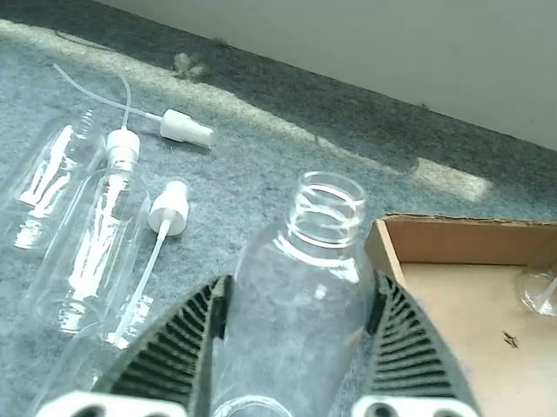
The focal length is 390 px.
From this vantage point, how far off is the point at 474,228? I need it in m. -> 0.249 m.
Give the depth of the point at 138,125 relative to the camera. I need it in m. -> 0.327 m.
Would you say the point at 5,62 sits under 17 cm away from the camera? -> No.
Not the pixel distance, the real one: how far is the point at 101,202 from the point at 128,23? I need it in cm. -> 29.8 cm.
